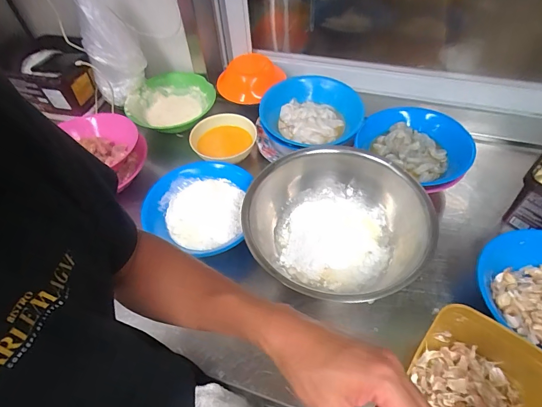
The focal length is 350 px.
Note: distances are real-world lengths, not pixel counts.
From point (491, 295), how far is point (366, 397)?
1.264ft

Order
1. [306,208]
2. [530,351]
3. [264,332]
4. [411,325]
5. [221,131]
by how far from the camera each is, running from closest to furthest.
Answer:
1. [264,332]
2. [530,351]
3. [411,325]
4. [306,208]
5. [221,131]

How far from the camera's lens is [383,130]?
0.719 meters

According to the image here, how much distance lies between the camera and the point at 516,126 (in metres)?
0.807

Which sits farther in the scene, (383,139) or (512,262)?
(383,139)

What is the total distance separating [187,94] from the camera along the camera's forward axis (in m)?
0.870

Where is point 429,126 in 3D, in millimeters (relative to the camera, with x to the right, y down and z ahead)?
(325, -159, 715)

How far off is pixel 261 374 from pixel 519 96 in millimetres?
788

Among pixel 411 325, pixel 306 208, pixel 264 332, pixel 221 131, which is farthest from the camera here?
pixel 221 131

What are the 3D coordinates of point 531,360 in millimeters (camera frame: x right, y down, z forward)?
(332, 199, 443)

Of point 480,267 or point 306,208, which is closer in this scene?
point 480,267

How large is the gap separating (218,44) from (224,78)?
0.082 m

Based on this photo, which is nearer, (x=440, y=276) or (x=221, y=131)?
(x=440, y=276)

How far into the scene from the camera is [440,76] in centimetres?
79.0

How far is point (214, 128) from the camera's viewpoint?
0.798 metres

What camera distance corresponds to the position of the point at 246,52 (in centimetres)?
84.1

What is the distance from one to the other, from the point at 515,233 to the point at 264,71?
1.989 feet

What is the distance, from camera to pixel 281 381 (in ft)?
1.647

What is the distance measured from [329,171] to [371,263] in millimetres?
183

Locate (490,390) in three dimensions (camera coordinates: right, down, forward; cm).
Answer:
(29.0, 24.8, 46.1)

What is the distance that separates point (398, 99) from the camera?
84.5 cm

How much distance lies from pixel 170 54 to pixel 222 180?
36.7cm

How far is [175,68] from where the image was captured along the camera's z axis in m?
0.848
